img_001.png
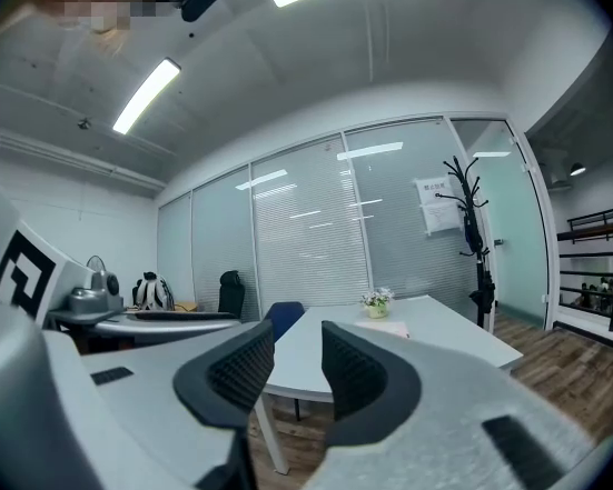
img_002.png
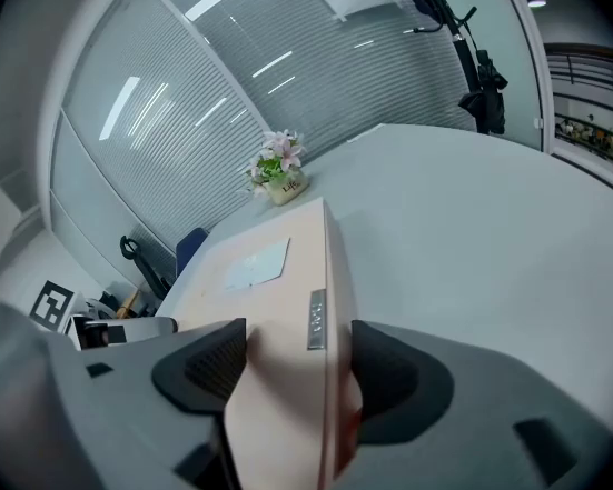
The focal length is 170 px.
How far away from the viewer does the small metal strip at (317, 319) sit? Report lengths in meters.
0.09 m
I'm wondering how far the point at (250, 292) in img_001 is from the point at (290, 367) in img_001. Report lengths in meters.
1.21 m
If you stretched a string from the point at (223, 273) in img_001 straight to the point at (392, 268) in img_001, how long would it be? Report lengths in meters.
1.74 m
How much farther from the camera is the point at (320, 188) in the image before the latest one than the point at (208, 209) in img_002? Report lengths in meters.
0.65 m
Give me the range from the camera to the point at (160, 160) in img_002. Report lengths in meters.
0.65 m
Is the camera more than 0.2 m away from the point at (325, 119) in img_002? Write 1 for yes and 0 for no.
1
